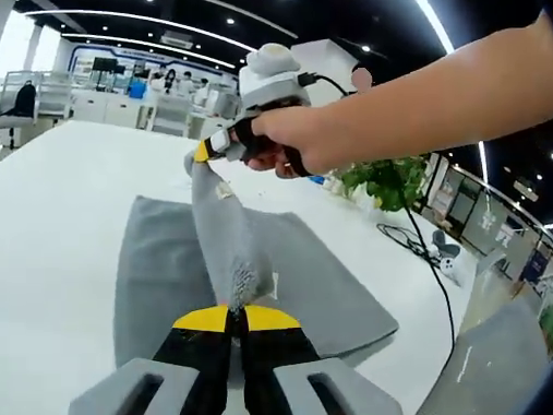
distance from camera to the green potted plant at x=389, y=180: 81.3cm.
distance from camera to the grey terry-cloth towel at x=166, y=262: 25.6cm.
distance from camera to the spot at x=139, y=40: 406.8cm.
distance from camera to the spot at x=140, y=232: 28.4cm.
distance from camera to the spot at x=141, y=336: 15.4cm.
